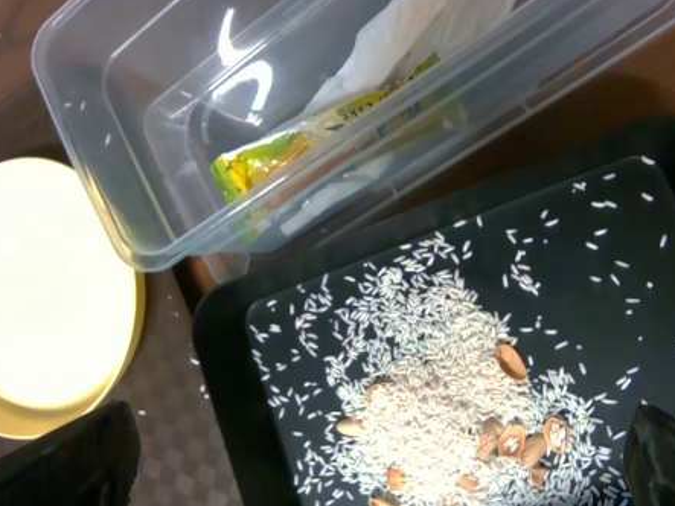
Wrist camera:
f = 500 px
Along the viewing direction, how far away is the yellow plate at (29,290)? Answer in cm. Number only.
34.5
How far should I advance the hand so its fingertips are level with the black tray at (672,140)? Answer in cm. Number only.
15.8
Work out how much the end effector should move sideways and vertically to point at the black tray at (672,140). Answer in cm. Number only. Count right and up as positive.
(13.6, 3.0)
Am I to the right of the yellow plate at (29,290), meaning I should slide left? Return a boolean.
true
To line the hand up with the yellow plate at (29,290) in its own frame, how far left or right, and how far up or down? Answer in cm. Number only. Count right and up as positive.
(-24.4, -8.8)
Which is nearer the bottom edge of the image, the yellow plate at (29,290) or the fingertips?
the fingertips
